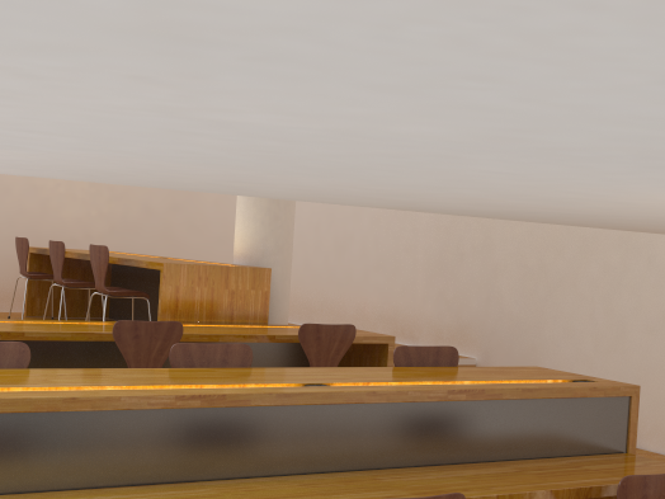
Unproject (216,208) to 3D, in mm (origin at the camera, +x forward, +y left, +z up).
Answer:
(11451, 1149, 404)

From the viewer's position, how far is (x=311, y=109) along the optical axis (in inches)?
26.7

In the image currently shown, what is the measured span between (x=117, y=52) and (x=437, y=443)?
13.7ft

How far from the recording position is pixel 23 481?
377cm

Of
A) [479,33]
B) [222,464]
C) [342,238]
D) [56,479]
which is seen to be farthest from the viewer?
[342,238]

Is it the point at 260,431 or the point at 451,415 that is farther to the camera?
the point at 451,415

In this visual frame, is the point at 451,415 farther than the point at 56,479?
Yes

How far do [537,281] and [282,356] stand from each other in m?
1.89

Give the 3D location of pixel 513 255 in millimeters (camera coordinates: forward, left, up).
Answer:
(8236, -1335, -46)

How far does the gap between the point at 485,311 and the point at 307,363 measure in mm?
1532

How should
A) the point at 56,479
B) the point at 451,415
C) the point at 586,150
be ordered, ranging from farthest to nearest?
the point at 451,415 → the point at 56,479 → the point at 586,150

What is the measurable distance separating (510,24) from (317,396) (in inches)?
156

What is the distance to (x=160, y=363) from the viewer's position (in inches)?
246

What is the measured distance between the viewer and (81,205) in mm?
10802

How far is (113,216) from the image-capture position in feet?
35.9

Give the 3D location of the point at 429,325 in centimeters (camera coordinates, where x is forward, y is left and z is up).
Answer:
(914, -79, -62)

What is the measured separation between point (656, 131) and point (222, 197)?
1092cm

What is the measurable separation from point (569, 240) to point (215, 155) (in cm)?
682

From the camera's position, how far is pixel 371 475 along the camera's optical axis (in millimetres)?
4302

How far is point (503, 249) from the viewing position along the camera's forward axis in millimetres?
8348

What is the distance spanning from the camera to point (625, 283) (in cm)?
720

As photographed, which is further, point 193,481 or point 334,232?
point 334,232

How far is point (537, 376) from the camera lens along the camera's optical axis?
528cm
